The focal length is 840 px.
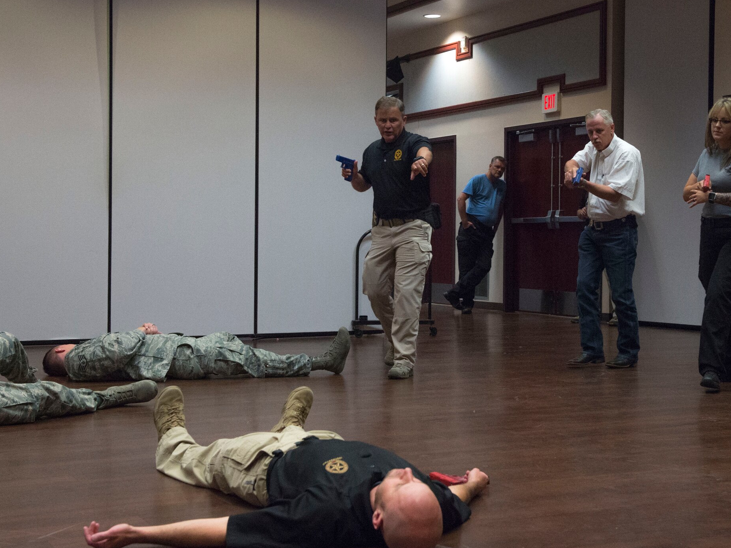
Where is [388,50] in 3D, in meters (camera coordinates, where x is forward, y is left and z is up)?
(11.67, -0.32, 3.10)

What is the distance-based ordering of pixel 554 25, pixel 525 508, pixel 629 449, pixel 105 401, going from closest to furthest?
1. pixel 525 508
2. pixel 629 449
3. pixel 105 401
4. pixel 554 25

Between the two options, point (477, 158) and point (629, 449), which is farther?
point (477, 158)

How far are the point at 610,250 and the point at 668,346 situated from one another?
65.9 inches

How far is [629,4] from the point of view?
8022 mm

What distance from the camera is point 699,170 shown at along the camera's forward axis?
4.45 meters

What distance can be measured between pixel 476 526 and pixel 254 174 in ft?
15.7

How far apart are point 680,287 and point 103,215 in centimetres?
502

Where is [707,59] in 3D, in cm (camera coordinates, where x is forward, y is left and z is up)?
(727, -298, 187)

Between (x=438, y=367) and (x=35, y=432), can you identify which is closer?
(x=35, y=432)

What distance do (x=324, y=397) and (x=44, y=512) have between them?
1.86 metres

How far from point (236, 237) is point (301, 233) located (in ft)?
1.74

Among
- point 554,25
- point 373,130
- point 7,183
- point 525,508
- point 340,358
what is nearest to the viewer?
point 525,508

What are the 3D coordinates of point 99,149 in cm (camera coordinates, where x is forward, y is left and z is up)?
(611, 192, 90)

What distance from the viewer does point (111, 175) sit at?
614 cm

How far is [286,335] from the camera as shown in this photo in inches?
262

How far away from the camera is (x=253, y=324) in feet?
21.6

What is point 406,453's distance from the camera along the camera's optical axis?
112 inches

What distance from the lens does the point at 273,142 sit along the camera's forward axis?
6602 millimetres

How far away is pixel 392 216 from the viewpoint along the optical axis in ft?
15.6

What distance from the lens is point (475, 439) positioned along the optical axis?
10.1 feet

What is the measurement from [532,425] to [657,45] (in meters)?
5.57

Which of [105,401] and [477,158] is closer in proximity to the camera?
[105,401]
